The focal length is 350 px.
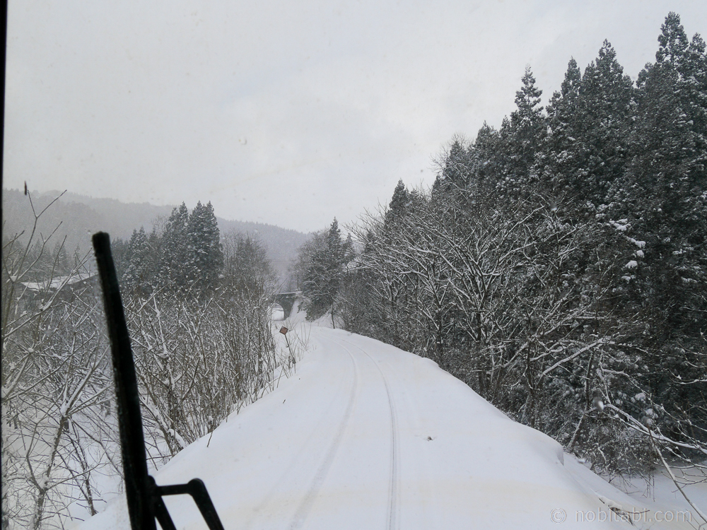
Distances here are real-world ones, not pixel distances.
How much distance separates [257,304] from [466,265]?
7515mm

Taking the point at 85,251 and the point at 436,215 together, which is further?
the point at 436,215

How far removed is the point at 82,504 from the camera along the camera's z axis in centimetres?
207

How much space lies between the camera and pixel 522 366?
13320mm

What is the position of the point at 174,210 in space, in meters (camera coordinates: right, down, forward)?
(-1.18, -0.36, 2.28)

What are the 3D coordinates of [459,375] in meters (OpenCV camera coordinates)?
(4.35, 4.53, 14.17)

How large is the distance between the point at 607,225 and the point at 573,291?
145 inches

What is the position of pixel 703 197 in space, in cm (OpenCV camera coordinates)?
(1394, -269, 1381)

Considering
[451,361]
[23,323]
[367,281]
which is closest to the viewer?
[23,323]

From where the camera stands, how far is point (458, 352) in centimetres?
1695

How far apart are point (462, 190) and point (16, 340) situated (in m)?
19.2

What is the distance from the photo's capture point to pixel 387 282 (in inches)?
811

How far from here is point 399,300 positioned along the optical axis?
874 inches

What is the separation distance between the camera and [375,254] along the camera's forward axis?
18.9 metres

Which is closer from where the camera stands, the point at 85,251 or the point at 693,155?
the point at 85,251

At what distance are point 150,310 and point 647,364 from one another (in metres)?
17.2

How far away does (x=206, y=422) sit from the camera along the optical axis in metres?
5.73

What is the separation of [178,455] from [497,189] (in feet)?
66.5

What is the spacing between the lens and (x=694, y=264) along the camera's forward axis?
1366 centimetres

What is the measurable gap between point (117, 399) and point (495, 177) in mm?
24140

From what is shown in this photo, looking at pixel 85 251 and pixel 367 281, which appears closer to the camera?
pixel 85 251

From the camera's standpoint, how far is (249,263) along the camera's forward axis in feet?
40.7

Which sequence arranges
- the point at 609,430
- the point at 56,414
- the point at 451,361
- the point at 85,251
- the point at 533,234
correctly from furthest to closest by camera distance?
the point at 451,361 → the point at 533,234 → the point at 609,430 → the point at 56,414 → the point at 85,251
